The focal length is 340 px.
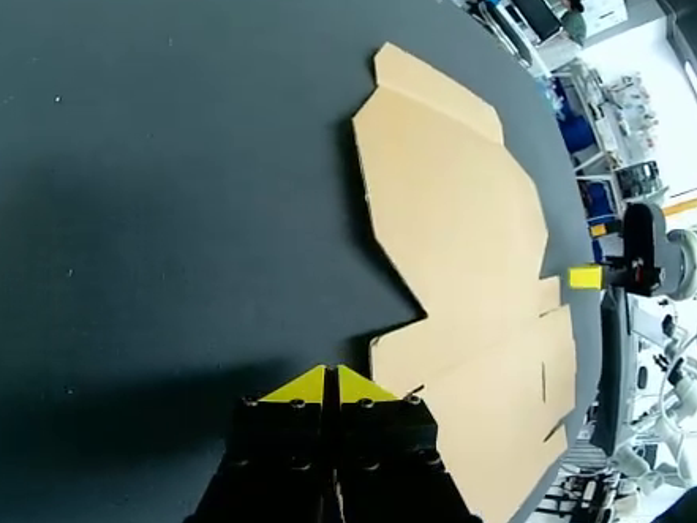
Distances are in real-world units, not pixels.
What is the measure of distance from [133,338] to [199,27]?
13.9 centimetres

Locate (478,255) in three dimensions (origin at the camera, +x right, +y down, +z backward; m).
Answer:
(0.089, -0.004, -0.218)

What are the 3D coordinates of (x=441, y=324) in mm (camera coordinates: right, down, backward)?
(52, 35, -179)

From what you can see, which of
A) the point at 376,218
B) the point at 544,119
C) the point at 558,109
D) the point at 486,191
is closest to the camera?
the point at 376,218

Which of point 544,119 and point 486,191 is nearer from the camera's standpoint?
point 486,191

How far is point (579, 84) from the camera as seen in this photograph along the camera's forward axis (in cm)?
308.7

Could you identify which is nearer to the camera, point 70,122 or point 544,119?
point 70,122

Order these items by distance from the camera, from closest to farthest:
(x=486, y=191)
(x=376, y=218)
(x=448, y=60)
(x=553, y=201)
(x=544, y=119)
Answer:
1. (x=376, y=218)
2. (x=486, y=191)
3. (x=448, y=60)
4. (x=553, y=201)
5. (x=544, y=119)

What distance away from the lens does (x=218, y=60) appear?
4.81 inches

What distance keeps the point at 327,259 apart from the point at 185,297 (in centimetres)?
6.2

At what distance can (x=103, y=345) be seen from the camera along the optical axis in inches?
3.20

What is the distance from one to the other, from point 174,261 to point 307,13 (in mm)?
169

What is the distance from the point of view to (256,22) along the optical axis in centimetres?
13.8

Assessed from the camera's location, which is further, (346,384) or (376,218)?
(376,218)

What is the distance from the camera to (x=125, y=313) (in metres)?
0.088

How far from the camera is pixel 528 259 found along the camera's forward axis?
0.279 meters

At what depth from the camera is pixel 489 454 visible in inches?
7.92

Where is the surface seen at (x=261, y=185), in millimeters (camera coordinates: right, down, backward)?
(-35, -30, -127)

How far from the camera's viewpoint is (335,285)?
0.467ft

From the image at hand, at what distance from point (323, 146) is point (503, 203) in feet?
0.599

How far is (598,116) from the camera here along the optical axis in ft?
9.909

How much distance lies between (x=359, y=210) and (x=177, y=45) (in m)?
0.117

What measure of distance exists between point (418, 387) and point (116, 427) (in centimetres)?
13.7
